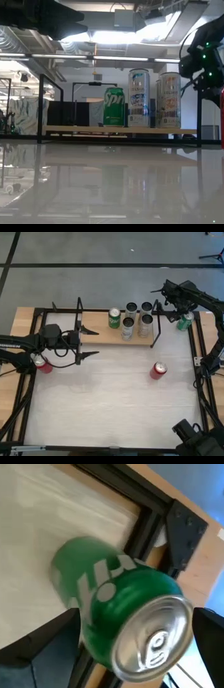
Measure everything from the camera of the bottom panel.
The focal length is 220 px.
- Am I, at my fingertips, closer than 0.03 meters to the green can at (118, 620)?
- yep
